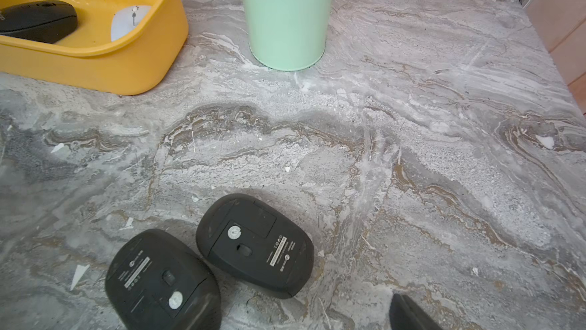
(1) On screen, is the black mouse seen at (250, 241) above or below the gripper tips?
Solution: above
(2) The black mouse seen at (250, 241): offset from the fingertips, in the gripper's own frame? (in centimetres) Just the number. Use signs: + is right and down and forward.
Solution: -4.7, 3.5, 7.8
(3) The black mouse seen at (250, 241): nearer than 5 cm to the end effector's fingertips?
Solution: no
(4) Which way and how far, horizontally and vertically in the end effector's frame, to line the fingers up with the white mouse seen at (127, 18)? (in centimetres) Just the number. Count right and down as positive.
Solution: -23.0, -13.1
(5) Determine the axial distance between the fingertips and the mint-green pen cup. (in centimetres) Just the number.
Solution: 22.5
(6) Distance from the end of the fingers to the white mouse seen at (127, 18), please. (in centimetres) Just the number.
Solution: 38.0
